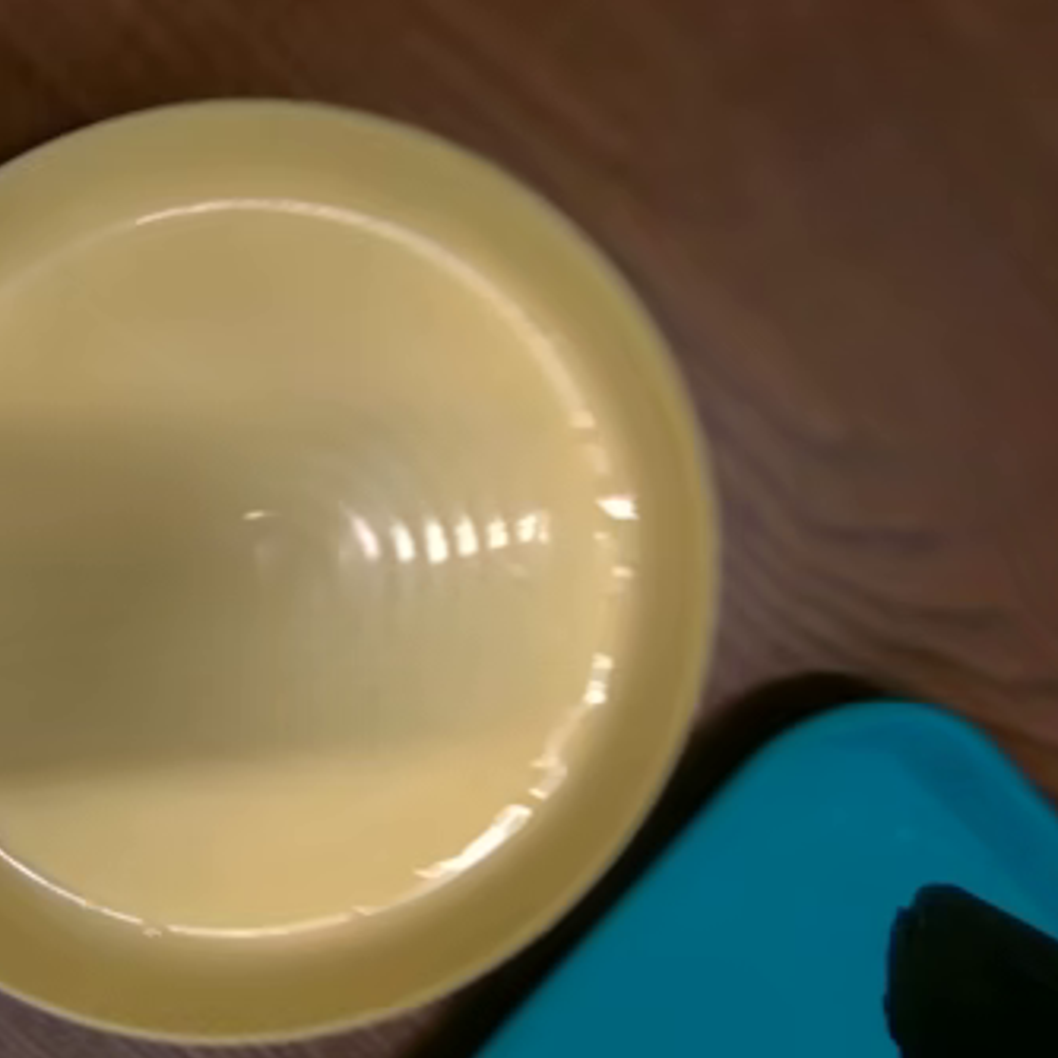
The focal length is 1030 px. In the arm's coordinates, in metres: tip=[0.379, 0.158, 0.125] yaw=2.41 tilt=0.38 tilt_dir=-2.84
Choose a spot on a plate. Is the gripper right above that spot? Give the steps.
Plate: at (239, 546)
Spot straight below the gripper: (265, 640)
Error right in the image ≈ -0.005 m
Error up in the image ≈ 0.021 m
Image right, in the arm's axes = (cos(yaw), sin(yaw)) = (cos(2.41), sin(2.41)) = (-0.744, 0.668)
Image up, in the arm's axes = (-sin(yaw), cos(yaw)) = (-0.668, -0.744)
Move = error right * image right + error up * image up = -0.005 * (-0.744, 0.668) + 0.021 * (-0.668, -0.744) = (-0.010, -0.019) m
Goal = tip + move = (0.379, 0.158) + (-0.010, -0.019) = (0.369, 0.139) m
Distance to move = sqrt((-0.010)^2 + (-0.019)^2) = 0.021 m
Lined up (within 0.02 m)? 0.021 >= 0.02, so no
